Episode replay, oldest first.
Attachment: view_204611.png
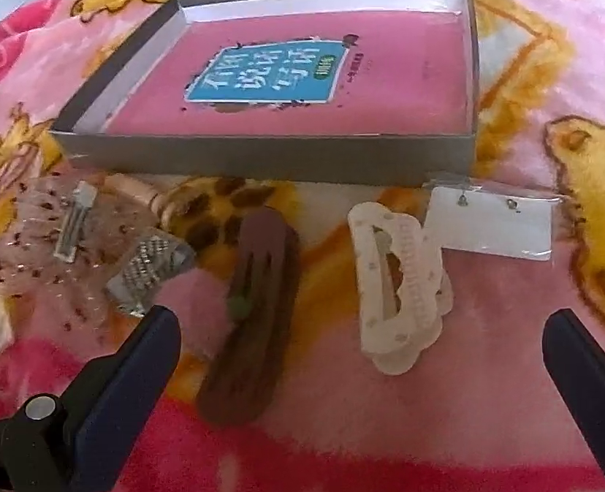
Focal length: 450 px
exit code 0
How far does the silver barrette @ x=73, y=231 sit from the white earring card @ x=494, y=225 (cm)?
21.7
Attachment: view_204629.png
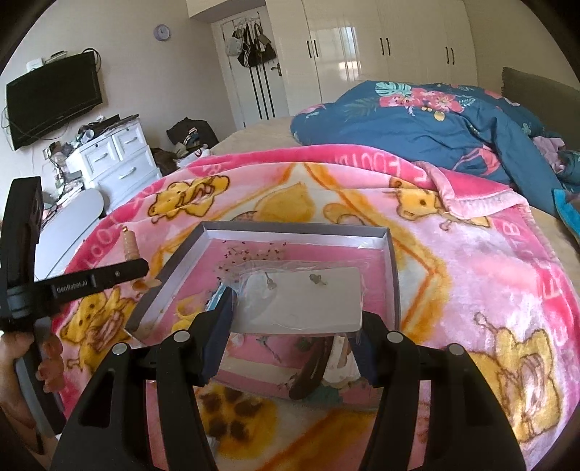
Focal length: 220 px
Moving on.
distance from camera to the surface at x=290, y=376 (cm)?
19.0
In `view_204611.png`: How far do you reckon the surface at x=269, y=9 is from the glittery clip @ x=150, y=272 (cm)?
31.4
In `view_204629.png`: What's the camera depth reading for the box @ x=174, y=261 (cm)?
31.1
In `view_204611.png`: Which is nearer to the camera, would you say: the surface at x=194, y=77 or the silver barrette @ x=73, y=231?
silver barrette @ x=73, y=231
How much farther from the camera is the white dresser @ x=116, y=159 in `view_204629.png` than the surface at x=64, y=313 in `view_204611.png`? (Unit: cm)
81.1
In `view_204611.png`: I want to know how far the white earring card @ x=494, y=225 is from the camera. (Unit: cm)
20.6
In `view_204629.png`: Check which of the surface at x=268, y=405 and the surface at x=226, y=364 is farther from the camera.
surface at x=226, y=364
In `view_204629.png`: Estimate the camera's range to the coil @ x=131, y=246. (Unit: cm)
18.8
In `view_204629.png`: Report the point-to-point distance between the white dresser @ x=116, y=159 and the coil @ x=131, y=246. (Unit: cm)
134.8
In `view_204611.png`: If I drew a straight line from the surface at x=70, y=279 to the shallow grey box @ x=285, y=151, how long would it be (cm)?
13.7
